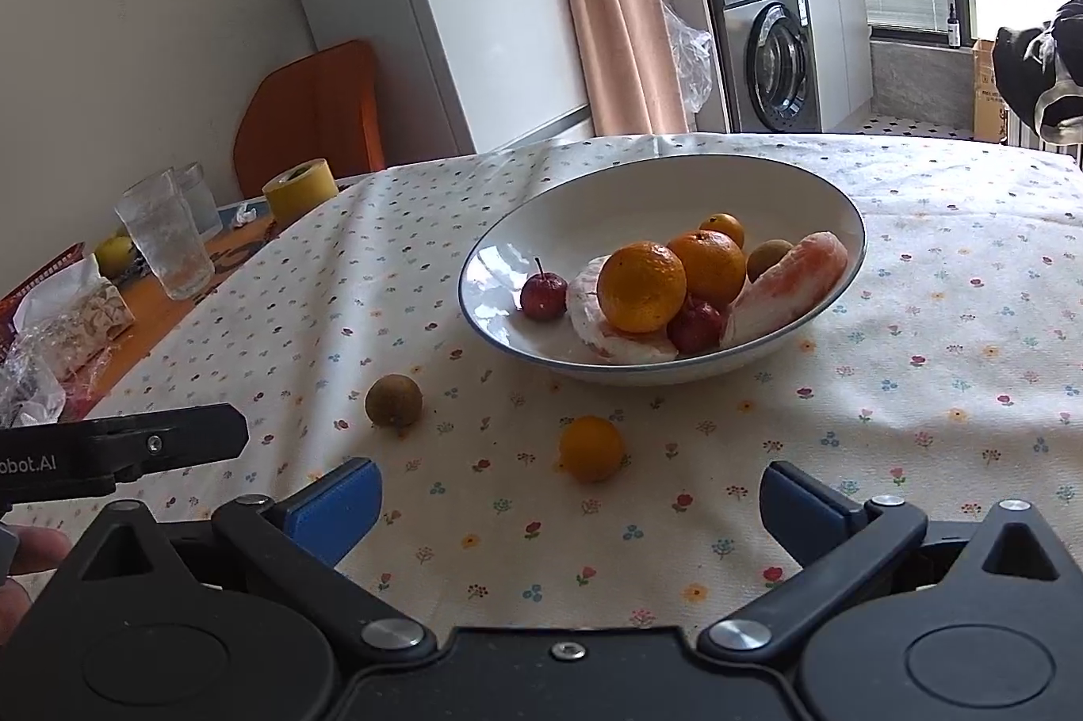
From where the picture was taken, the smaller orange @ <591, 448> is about 22 centimeters away.
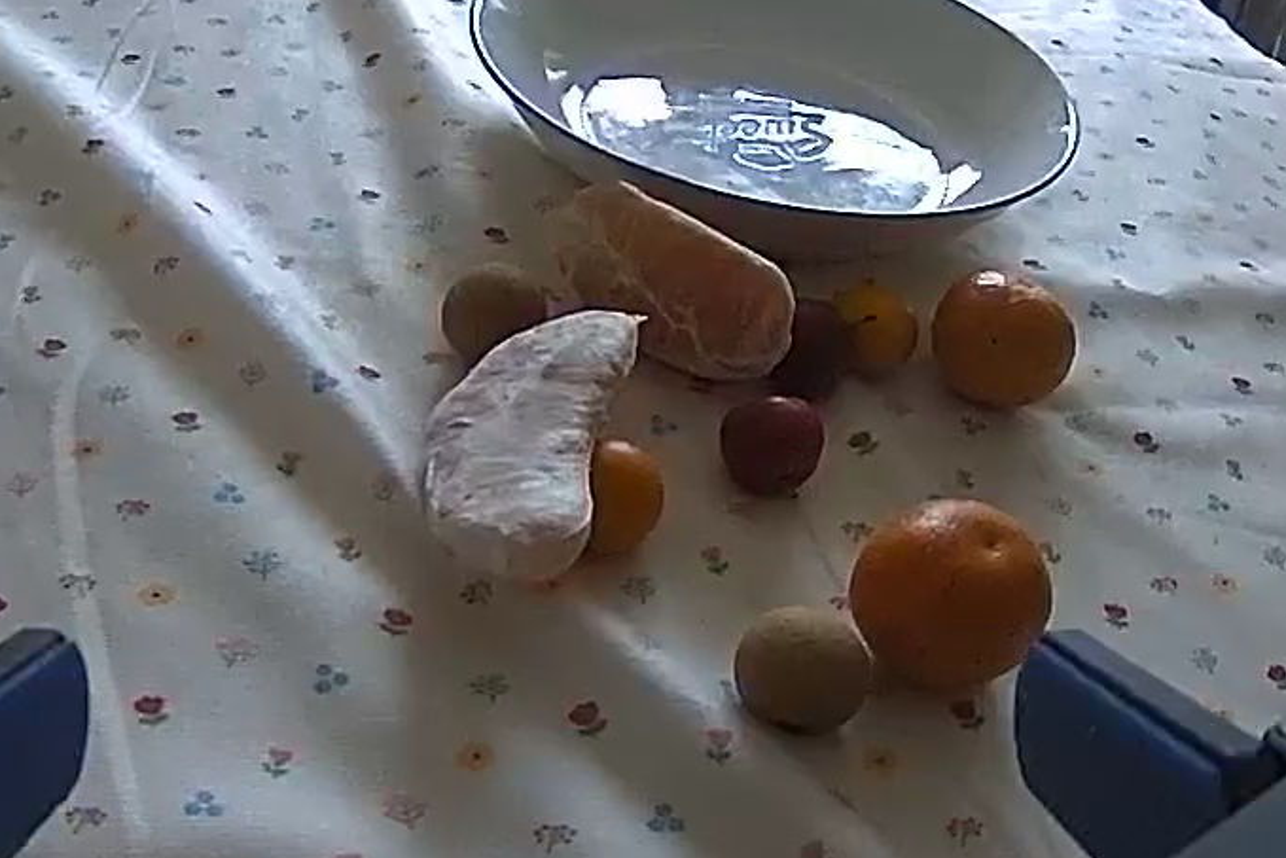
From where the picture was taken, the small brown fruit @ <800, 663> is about 28 centimeters away.
